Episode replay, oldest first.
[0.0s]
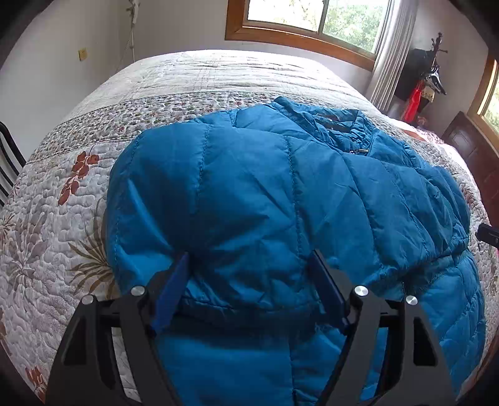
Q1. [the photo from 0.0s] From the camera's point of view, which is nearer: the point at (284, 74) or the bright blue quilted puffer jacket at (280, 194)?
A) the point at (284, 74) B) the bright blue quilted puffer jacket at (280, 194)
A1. B)

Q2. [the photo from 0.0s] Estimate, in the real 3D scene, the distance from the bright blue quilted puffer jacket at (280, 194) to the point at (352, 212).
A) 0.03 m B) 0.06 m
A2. B)

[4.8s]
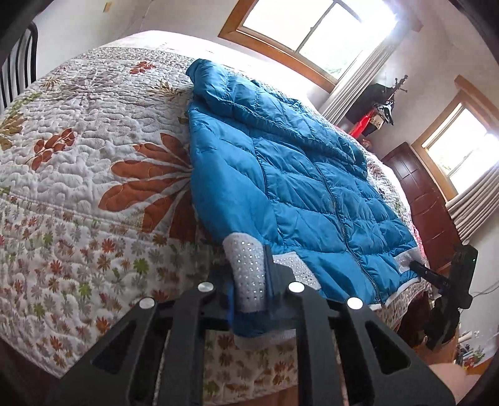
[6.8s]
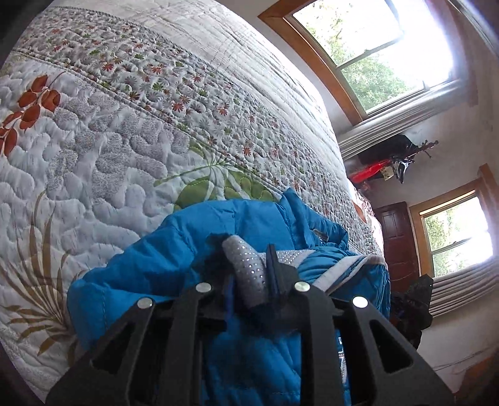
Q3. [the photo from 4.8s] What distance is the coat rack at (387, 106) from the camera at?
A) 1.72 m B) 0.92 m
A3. A)

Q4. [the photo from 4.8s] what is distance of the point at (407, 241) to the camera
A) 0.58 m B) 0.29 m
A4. B)

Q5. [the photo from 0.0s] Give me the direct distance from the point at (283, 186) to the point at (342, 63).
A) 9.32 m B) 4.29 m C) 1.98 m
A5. C)

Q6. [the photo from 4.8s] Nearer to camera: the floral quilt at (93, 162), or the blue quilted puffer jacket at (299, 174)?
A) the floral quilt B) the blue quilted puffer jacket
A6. A)

